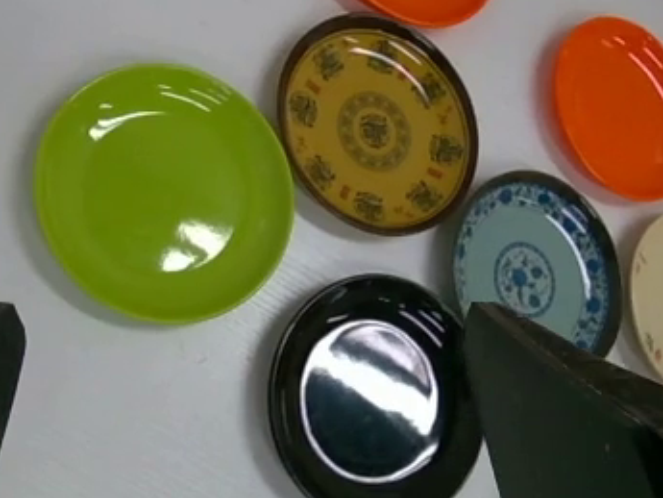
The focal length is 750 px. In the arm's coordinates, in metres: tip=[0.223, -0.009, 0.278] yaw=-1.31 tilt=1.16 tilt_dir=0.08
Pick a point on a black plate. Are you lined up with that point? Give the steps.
Black plate: pixel (375, 431)
Where the gripper would land if it went straight down: (59, 379)
Gap right in the image ≈ 0.189 m
Gap up in the image ≈ -0.029 m
Image right, in the arm's axes = (cos(yaw), sin(yaw)) = (cos(-1.31), sin(-1.31)) = (0.258, -0.966)
Image up, in the arm's axes = (-sin(yaw), cos(yaw)) = (0.966, 0.258)
Move = gap right · image right + gap up · image up = 0.189 · (0.258, -0.966) + (-0.029) · (0.966, 0.258) = (0.021, -0.190) m
Goal = tip + move = (0.223, -0.009) + (0.021, -0.190) = (0.244, -0.199) m
Length of the move = √(0.021² + (-0.190)²) = 0.191 m
Lined up (within 0.02 m)? 0.191 ≥ 0.02, so no
